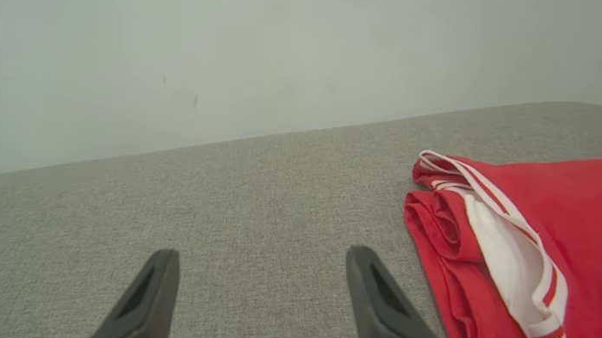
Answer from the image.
what is distance of the point at <128, 225> to the camera
Tell me briefly.
Around 27.3 centimetres.
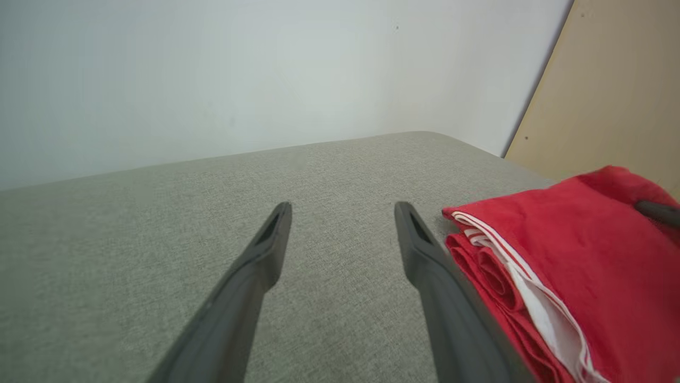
what is distance of the point at <560, 47> to the camera
Tell me briefly.
Around 85.7 centimetres.
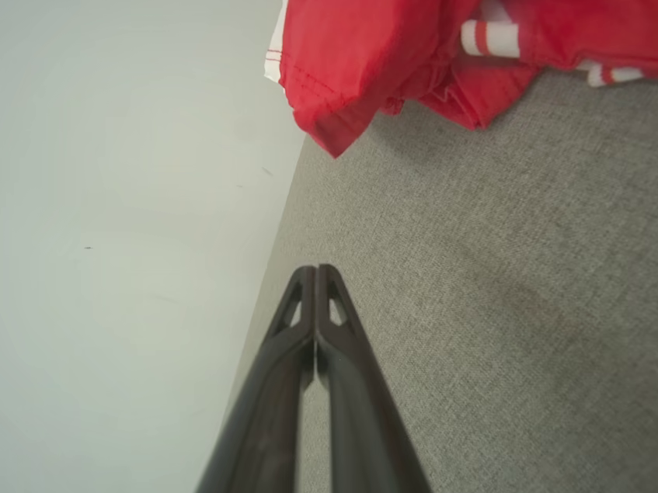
what is distance of the point at <174, 116> to the camera
Tell me briefly.
Around 49.2 centimetres.
